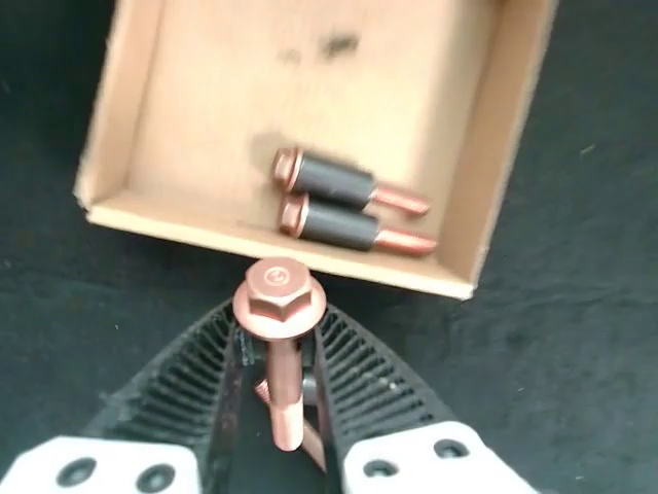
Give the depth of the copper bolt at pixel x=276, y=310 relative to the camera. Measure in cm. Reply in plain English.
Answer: Looks like 11.0 cm.
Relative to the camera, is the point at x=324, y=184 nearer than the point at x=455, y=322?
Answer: yes
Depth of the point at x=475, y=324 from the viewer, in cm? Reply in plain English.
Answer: About 24.7 cm.
